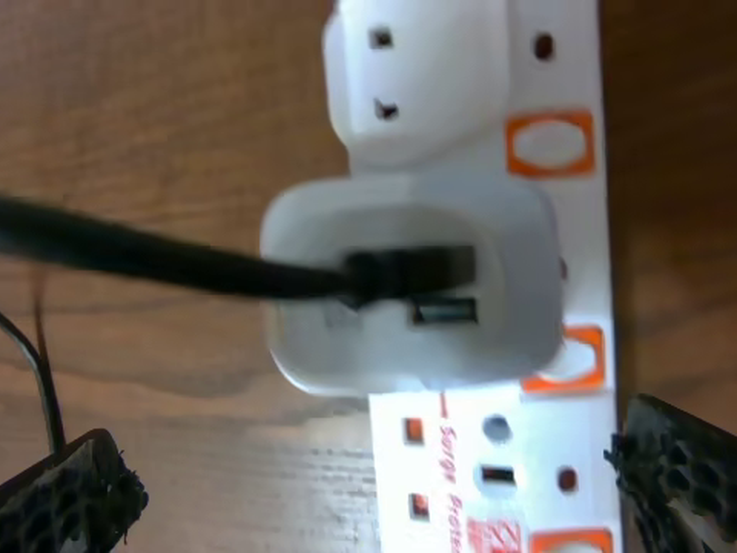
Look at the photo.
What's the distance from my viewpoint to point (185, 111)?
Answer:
7.3 inches
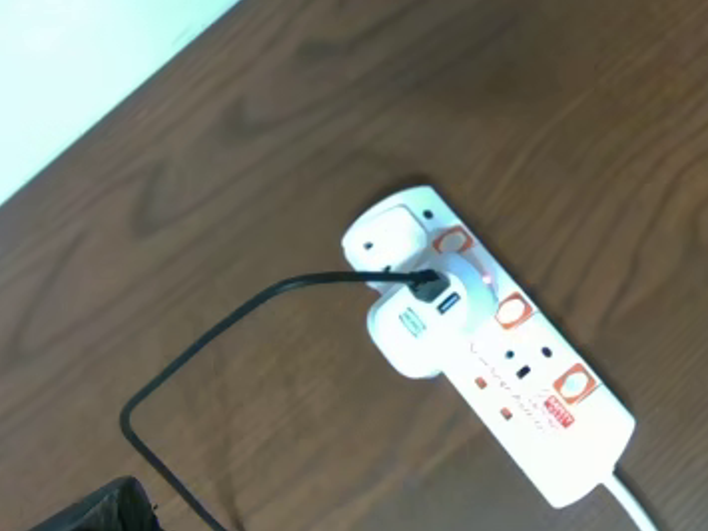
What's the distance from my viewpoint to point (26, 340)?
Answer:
19.8 inches
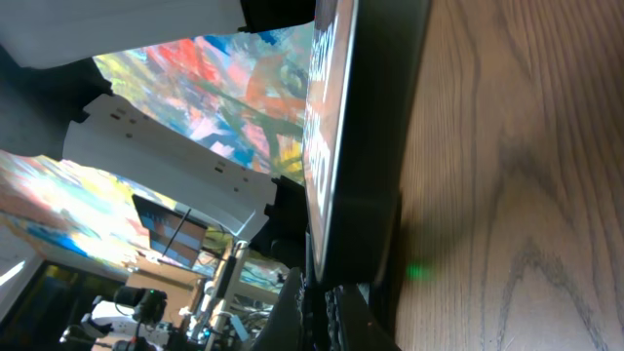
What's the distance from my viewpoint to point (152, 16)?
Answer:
8.5 inches
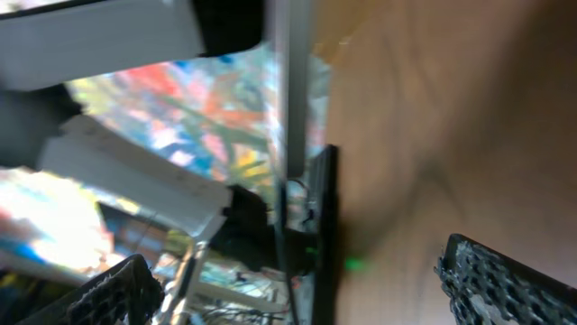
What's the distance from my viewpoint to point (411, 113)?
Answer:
14.7 inches
